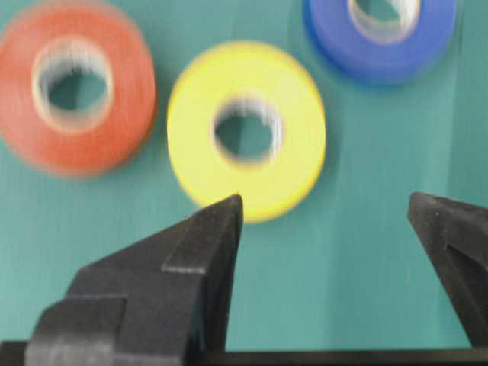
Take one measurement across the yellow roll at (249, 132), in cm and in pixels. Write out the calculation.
Physical size: about 7.5 cm
Edges: (167, 132), (325, 132)
Apparent size = 325 - 167 = 158 px
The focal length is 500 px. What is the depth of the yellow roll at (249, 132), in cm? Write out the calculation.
Depth = focal length * physical size / apparent size = 500 * 7.5 / 158 = 23.7 cm
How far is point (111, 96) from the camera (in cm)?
23.0
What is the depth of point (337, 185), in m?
0.252
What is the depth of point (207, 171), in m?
0.229
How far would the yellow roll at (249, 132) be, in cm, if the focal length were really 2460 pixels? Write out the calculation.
Depth = focal length * physical size / apparent size = 2460 * 7.5 / 158 = 116.8 cm
